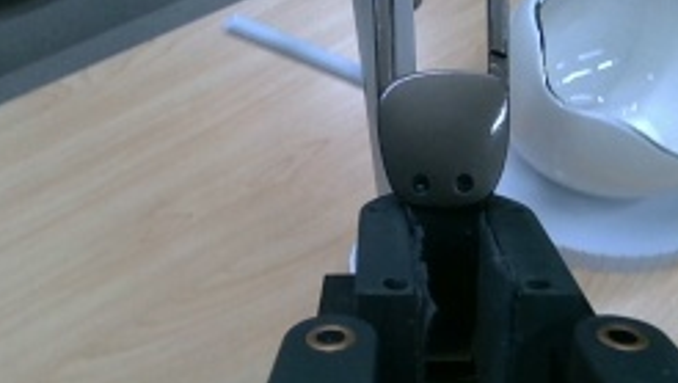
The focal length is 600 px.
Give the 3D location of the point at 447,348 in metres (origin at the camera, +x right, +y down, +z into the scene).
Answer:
(0.019, 0.027, 0.102)

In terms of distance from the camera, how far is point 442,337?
0.335 ft

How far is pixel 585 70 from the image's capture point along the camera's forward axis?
34.7 cm

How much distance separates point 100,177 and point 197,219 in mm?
79

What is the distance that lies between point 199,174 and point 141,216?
0.142 feet

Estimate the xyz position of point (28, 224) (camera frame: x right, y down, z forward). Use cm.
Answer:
(-18.7, 2.0, 37.5)

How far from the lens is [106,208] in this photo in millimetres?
377

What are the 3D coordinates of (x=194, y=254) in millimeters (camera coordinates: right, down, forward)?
(-81, 36, 346)

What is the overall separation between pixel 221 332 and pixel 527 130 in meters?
0.19

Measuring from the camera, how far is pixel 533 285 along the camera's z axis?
0.08 m

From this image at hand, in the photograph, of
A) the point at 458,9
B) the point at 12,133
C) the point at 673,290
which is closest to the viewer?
the point at 673,290

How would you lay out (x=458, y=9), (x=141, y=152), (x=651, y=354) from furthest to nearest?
(x=458, y=9) > (x=141, y=152) > (x=651, y=354)

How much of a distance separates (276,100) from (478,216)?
33.4 centimetres

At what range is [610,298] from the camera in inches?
11.65

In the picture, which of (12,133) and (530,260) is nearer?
(530,260)

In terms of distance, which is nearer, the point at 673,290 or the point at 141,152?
the point at 673,290

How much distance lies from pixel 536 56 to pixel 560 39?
0.07 meters

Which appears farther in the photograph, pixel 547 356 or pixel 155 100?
pixel 155 100

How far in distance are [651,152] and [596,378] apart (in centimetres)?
22.8

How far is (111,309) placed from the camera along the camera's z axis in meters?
0.33

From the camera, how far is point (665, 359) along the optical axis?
65mm

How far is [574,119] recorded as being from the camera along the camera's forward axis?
264mm

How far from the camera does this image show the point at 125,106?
439mm
